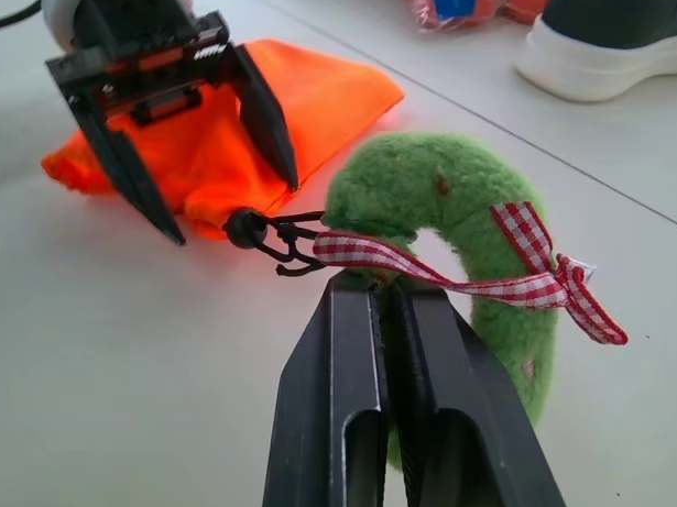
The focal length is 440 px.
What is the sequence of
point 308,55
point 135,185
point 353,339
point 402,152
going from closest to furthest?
1. point 353,339
2. point 402,152
3. point 135,185
4. point 308,55

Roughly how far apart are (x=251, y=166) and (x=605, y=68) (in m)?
0.303

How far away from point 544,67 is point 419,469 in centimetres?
36.7

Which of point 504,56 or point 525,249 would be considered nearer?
point 525,249

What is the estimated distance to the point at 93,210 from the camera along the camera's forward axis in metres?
0.223

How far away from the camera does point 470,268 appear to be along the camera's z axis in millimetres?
94

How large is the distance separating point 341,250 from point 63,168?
18.3cm

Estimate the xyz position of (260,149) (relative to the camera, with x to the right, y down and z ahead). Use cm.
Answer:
(-3.9, -5.3, 21.9)

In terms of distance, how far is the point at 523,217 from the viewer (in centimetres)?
8.6

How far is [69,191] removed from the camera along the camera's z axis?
0.231 m

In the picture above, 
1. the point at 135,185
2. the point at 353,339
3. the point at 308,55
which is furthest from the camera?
the point at 308,55

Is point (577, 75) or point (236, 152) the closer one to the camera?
point (236, 152)

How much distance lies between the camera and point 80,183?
0.698 feet

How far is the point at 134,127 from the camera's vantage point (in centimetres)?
22.2

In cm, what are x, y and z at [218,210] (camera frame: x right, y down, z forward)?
(-5.2, -1.9, 18.9)

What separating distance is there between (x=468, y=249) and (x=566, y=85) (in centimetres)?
32.5

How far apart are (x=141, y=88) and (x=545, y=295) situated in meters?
0.194

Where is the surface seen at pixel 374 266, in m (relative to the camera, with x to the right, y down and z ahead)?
(0.007, 0.003, 0.085)

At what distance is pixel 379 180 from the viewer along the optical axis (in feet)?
0.313

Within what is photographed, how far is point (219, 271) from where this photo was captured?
0.203 meters

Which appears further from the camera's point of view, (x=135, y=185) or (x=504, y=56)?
(x=504, y=56)

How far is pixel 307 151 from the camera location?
237 millimetres

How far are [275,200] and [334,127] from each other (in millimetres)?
72
